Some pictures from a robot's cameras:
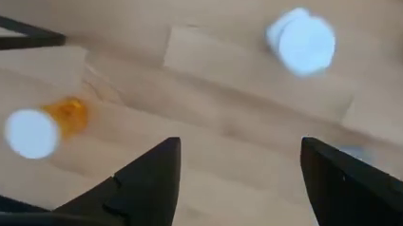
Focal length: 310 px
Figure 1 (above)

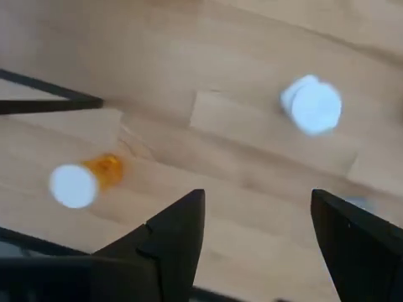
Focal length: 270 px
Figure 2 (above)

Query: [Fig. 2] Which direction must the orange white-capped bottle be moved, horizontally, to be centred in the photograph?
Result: Right.
